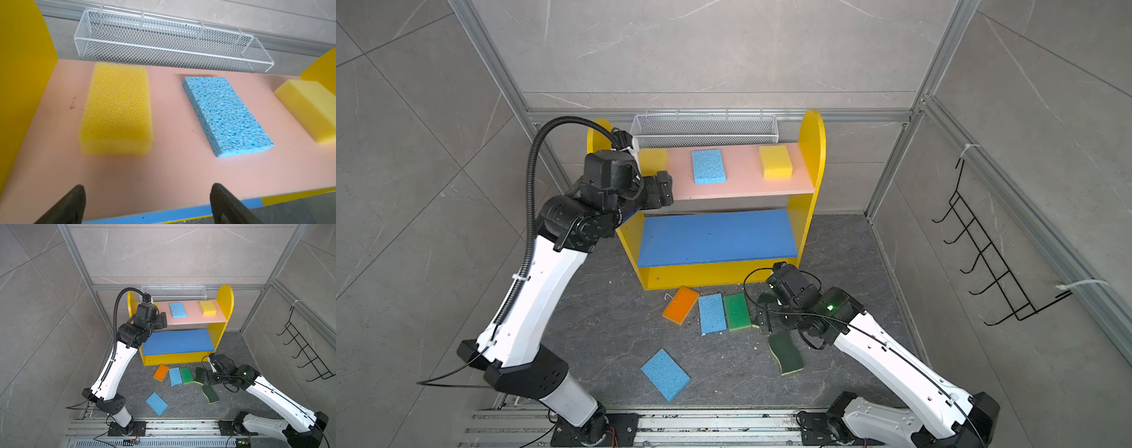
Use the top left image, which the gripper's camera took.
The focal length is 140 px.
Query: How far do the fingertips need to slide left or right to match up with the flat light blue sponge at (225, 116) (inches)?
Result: 4.0 inches to the right.
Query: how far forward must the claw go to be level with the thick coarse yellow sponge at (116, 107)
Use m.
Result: 0.079 metres.
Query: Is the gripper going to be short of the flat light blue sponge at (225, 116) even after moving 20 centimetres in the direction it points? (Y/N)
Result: N.
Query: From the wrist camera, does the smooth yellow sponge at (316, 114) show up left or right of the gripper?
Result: Right.
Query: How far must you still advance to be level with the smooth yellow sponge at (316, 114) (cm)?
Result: 11.7 centimetres.
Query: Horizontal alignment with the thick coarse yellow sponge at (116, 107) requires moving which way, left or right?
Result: Left.
